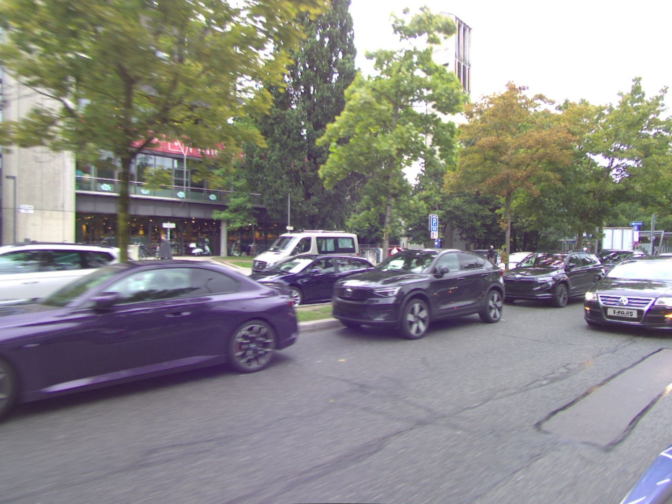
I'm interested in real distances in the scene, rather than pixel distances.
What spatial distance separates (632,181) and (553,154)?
522cm

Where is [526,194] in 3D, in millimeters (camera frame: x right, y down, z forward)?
(8082, -2356, 17623)

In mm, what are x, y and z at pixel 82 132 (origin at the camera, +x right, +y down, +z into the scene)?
(-3841, -1743, 6341)

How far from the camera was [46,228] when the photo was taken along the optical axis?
2579cm

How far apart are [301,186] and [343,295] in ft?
69.9

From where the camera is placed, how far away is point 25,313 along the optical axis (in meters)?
3.88

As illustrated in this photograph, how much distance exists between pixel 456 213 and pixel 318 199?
28.2m

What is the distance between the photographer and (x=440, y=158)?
10891 millimetres

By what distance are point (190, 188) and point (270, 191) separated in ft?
37.5

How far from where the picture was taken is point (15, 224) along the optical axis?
2483 cm

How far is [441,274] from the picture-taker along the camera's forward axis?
26.1ft

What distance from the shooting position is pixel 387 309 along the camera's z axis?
23.2ft

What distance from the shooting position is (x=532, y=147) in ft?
49.9

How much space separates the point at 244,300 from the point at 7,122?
447cm

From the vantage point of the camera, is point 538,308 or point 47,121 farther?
point 538,308

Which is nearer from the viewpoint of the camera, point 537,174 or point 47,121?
point 47,121

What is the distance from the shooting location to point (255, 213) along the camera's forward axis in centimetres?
3672

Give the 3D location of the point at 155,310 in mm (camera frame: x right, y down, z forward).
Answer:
(-1961, 613, 4560)

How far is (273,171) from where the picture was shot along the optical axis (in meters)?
27.8

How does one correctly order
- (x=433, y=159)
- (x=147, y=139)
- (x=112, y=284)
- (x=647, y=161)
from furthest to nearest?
(x=647, y=161) → (x=433, y=159) → (x=147, y=139) → (x=112, y=284)

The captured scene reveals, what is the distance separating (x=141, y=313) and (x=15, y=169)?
26925 mm

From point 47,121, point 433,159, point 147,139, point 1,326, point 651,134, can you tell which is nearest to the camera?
point 1,326

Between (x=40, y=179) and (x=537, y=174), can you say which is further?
(x=40, y=179)
